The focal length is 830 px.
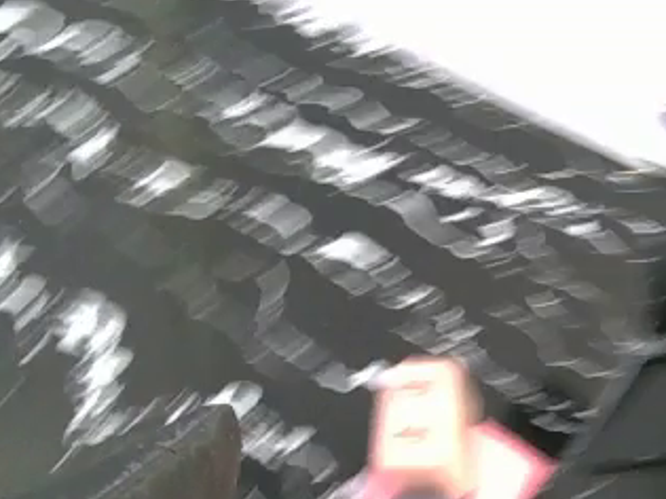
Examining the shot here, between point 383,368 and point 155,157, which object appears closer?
point 383,368

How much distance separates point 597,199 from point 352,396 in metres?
0.190

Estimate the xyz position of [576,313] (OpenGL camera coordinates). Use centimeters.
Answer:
(12.4, -3.2, -40.7)

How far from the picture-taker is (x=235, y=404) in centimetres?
36.3

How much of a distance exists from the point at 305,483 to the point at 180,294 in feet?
0.353

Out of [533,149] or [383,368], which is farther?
[533,149]

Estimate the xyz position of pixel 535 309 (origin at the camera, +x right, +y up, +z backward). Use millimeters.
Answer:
(102, -30, -406)

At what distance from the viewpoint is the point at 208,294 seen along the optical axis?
39.5 centimetres

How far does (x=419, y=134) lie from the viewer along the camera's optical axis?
473 mm

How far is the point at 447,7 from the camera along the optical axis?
0.531 metres

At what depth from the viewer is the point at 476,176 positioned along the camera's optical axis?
45.7 centimetres

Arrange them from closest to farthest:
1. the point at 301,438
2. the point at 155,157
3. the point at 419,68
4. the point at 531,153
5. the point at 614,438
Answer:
the point at 614,438, the point at 301,438, the point at 155,157, the point at 531,153, the point at 419,68

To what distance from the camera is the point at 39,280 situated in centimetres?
39.3

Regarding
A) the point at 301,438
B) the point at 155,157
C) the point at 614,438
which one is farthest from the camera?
the point at 155,157

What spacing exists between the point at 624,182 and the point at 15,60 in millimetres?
338

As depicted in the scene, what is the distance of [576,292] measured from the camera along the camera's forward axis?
41.4 centimetres

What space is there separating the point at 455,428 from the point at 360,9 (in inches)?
13.00

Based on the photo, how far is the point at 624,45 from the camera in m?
0.485

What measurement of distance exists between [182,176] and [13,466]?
0.164 m

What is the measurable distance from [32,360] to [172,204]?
102 millimetres

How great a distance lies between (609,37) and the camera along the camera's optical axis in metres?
0.486

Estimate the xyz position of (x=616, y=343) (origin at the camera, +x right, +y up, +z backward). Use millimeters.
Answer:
(142, -47, -398)

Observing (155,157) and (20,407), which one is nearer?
(20,407)
